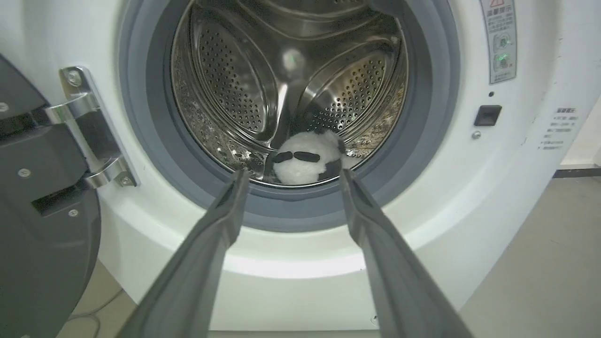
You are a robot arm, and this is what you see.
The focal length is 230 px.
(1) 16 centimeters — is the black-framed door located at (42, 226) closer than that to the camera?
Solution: No.
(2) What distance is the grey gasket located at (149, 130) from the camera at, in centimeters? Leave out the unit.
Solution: 24.7
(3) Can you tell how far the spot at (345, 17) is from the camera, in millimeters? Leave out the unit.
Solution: 498
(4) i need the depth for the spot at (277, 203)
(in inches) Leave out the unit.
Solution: 13.9
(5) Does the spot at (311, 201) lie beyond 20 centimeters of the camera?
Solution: Yes.
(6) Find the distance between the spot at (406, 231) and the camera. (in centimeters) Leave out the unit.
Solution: 32.0
